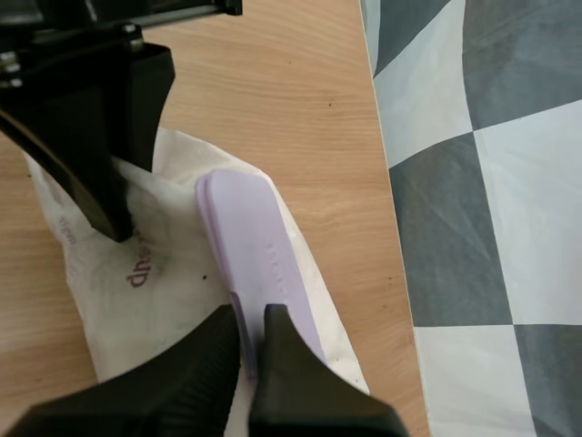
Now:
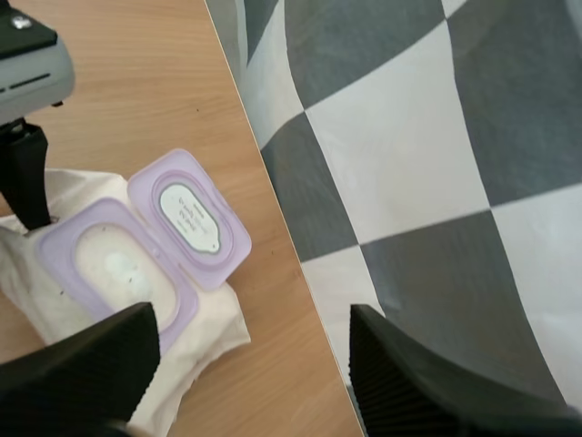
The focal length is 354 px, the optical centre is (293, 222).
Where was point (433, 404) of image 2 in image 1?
on the gripper
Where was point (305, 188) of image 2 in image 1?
[447, 227]
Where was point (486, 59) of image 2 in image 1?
out of view
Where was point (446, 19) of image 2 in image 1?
out of view
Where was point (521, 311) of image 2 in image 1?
out of view
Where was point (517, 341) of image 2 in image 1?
out of view
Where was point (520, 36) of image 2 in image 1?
out of view
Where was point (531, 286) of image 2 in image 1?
out of view
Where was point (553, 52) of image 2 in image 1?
out of view
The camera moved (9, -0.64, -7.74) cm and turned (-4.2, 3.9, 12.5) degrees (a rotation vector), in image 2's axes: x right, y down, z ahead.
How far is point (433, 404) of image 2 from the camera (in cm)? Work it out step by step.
Match in image 1: it moves with the camera, so can't triangulate
Depth ≈ 6.2 cm
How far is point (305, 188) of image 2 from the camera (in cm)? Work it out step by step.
Match in image 1: (447, 227)
Lens distortion: small
Without the rotation = (447, 227) rotated by (4.2, -3.9, -12.5) degrees = (415, 171)
Disparity in x = 415 - 305 = 110 px
Pixels from centre = 415 - 293 = 122 px
Depth = (focal length · move right - pixels from centre · move ahead) / disparity = (354 · 9 - 122 · (-7.74)) / 110 = (3186 - (-944.28)) / 110 = 4130.28 / 110 = 37.5 cm
